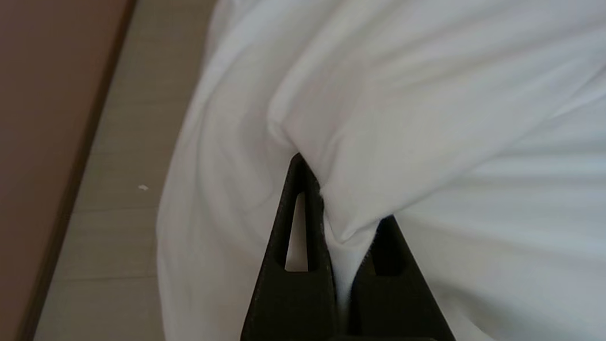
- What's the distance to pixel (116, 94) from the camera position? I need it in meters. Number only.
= 1.272
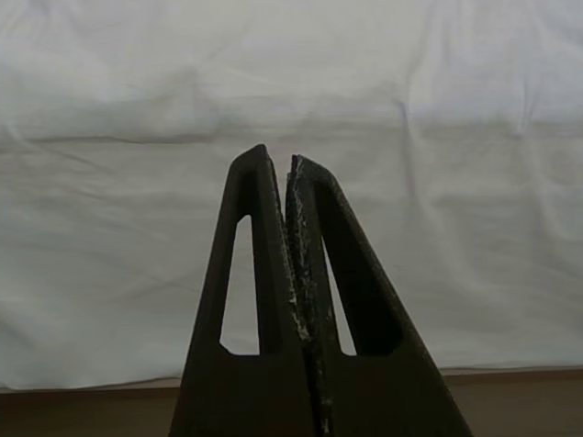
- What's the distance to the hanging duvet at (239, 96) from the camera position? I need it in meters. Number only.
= 0.337
